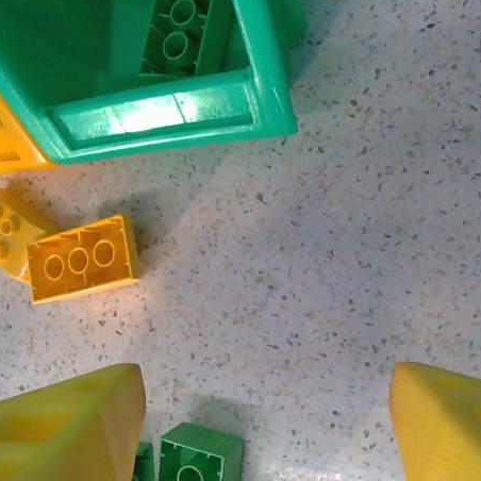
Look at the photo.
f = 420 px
> Which way would a fan aimed from the green lego @ [196, 453] at the yellow lego @ [89, 258] push the air, right or left as seen by the camera?
left
> Counting sideways only, which of the yellow lego @ [89, 258] or the green lego @ [196, 453] sits farther from the left side of the frame?
the green lego
